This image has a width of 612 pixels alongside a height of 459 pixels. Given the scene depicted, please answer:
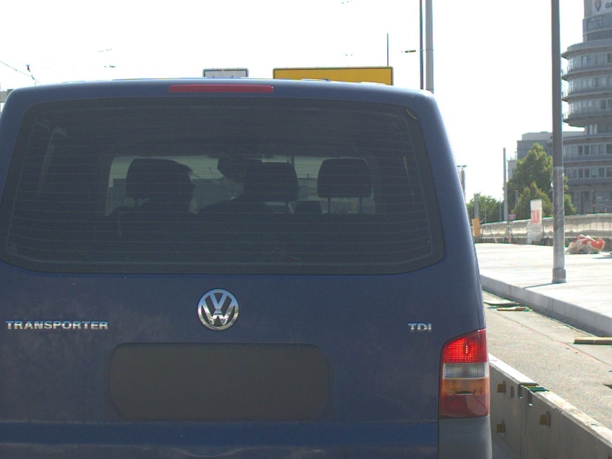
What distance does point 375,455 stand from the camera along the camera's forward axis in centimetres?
502

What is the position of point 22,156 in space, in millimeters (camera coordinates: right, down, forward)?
(-916, -235, 5143)

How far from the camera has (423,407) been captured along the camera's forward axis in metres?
5.04

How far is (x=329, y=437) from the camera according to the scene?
498 centimetres

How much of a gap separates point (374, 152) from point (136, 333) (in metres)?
0.94

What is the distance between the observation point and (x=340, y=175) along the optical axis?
5090 millimetres

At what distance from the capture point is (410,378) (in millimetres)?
5064

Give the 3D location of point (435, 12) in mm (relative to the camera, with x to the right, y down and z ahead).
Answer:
(4841, -8052, 59779)

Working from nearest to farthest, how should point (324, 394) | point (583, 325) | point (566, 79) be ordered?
point (324, 394), point (583, 325), point (566, 79)

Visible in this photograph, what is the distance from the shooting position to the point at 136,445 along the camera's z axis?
500 cm

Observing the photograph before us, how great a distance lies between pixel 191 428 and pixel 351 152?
100cm

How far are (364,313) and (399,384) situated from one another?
0.25 metres

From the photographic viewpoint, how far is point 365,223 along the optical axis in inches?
202

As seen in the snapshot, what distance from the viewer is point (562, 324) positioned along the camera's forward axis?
72.8ft

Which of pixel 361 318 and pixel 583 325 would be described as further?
pixel 583 325

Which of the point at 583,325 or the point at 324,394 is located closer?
the point at 324,394

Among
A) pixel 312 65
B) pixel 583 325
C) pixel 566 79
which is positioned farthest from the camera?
pixel 312 65

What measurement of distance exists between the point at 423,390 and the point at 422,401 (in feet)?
0.14

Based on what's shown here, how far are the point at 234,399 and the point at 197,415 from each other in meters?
0.14

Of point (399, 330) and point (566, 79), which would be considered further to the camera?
point (566, 79)

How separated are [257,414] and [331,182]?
0.78 meters

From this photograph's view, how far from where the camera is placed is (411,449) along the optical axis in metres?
5.03

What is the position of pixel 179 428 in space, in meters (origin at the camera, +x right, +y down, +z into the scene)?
(-0.40, 0.62, 5.00)
